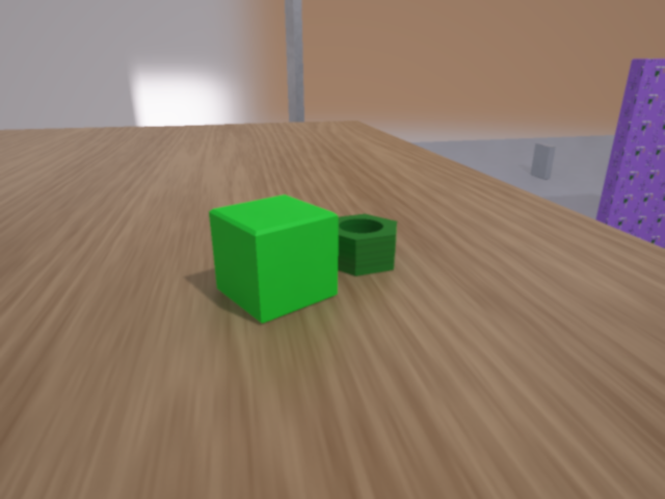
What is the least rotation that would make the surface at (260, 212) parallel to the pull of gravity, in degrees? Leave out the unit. 90
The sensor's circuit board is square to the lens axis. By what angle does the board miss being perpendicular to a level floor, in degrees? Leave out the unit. 22
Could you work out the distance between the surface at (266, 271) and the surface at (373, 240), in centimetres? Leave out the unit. 6.8
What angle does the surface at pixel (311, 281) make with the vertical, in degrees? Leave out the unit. 0
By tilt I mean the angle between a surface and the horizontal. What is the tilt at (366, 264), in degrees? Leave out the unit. 90
